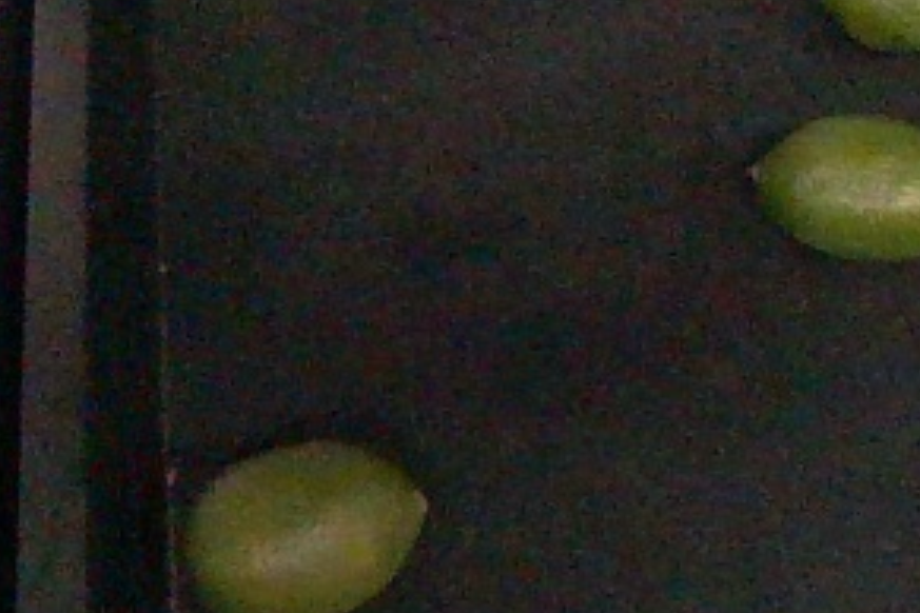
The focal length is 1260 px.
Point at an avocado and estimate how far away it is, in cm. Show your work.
Position in the image: (305, 535)
Edge pixels: (187, 556), (426, 512)
Apparent size = √((426 - 187)² + (556 - 512)²) = 243 px
Real size ≈ 8.5 cm
Depth = focal length × real size / apparent size = 1260 × 8.5 / 243 = 44.1 cm
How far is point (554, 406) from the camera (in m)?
0.49
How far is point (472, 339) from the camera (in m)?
0.52
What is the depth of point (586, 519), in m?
0.47
